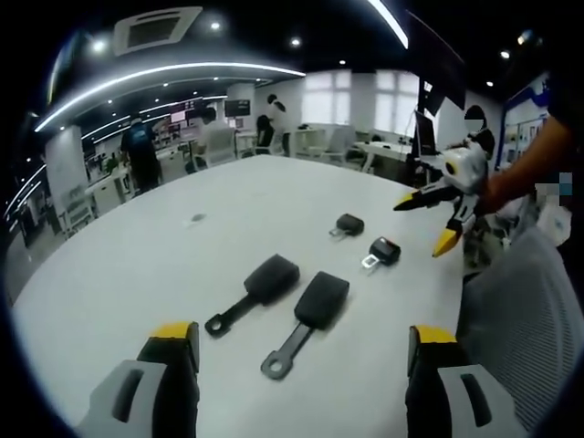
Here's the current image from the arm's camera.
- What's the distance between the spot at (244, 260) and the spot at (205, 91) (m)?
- 6.947 metres.
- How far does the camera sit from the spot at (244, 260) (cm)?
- 33.9 centimetres.
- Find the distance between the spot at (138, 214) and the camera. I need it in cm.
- 51.9 centimetres.
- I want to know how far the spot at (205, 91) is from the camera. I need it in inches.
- 175.1 inches.
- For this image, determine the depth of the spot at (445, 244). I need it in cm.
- 22.9 centimetres.
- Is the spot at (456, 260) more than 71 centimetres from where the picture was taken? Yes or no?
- No.
